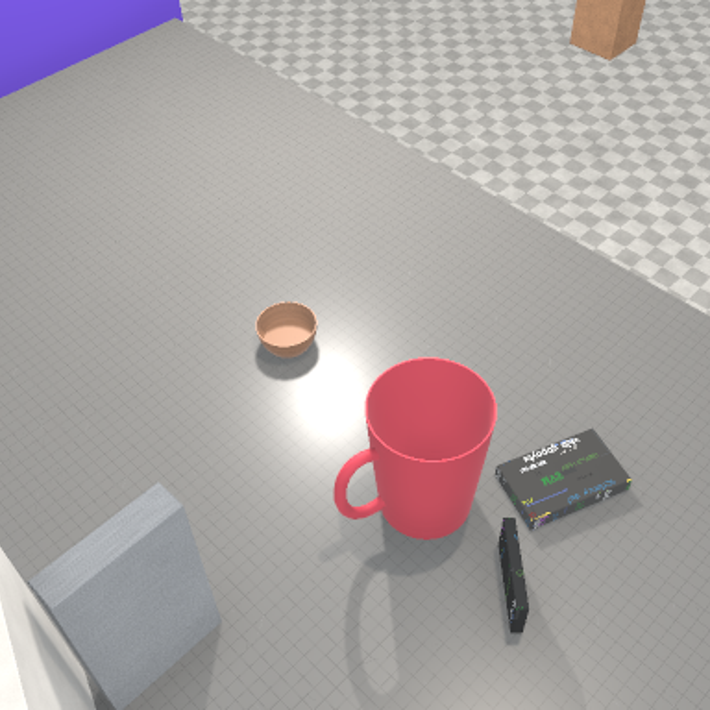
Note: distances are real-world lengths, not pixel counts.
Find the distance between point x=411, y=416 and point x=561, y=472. About 13.8 cm.
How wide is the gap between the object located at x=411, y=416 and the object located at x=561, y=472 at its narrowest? About 2.5 cm.
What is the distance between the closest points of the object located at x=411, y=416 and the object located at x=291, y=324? About 15.1 cm.
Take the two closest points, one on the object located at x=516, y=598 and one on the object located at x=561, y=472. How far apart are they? About 2.2 cm.
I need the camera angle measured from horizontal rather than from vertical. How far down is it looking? About 49 deg.
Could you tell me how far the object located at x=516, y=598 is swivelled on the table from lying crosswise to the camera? About 89 deg.
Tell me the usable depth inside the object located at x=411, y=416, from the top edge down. About 12.5 cm.
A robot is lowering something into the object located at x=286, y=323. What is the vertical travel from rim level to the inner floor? About 2.1 cm.
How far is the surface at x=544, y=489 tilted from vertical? About 90 deg.
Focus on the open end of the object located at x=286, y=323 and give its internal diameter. About 5.8 cm.
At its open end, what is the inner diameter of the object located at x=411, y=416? About 9.6 cm.
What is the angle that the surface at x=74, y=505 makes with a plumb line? About 90 deg.
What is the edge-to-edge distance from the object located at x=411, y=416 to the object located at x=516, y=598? About 3.0 cm.
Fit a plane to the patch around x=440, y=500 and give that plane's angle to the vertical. About 5 deg.
